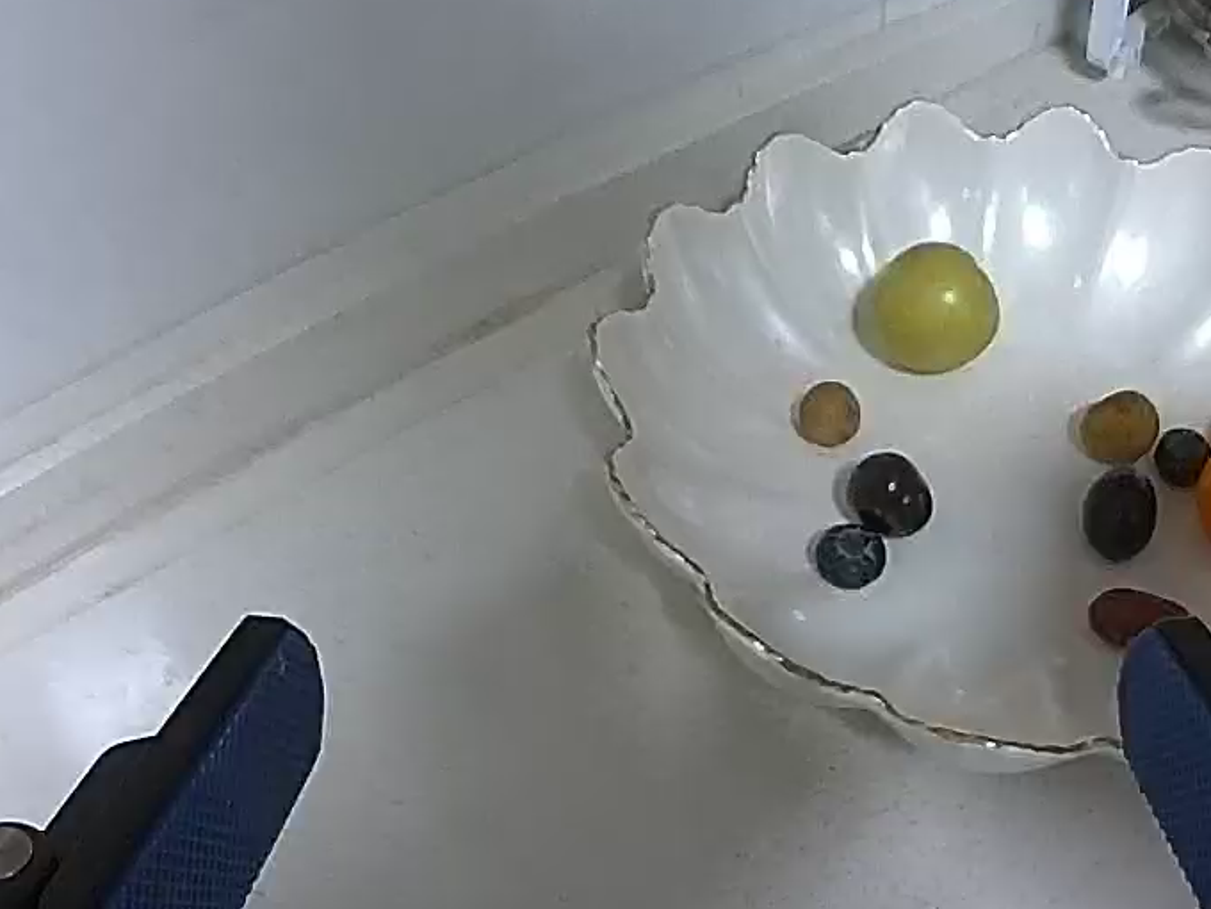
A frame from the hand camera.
Question: Edge to edge, how wide is the yellow-green round fruit seen at (925, 312)? (Unit: cm) Use a full sentence.
Answer: Width-wise, the yellow-green round fruit seen at (925, 312) comes in at 4.9 cm.

Question: How far is it from the white scalloped plate seen at (1133, 271) over to the yellow-green round fruit seen at (925, 312)? (Unit: cm) Use a full sentence.
Answer: The estimated distance from the yellow-green round fruit seen at (925, 312) to the white scalloped plate seen at (1133, 271) is 10.4 cm.

Question: Please tell me the depth of the yellow-green round fruit seen at (925, 312) as seen from the camera. (Unit: cm) Use a full sentence.
Answer: The z-distance from the camera to the yellow-green round fruit seen at (925, 312) is 38.3 cm.

